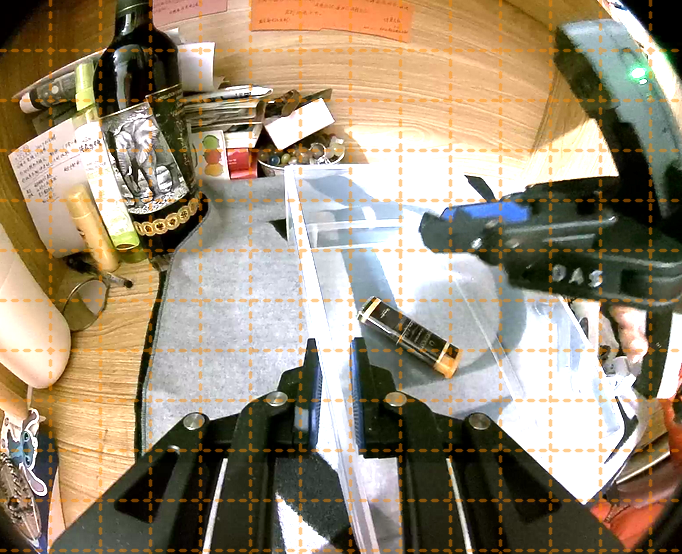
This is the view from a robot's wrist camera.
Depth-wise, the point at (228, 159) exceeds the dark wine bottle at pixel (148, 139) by 4.3 in.
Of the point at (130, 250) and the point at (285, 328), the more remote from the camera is the point at (130, 250).
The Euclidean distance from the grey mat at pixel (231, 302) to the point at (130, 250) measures 5.7 in.
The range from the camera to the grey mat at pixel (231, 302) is 7.8 in.
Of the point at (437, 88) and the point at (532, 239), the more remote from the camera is the point at (437, 88).
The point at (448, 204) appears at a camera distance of 9.7 in.
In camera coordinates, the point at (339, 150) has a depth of 12.1 in.
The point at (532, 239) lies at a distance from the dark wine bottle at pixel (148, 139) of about 8.9 in.
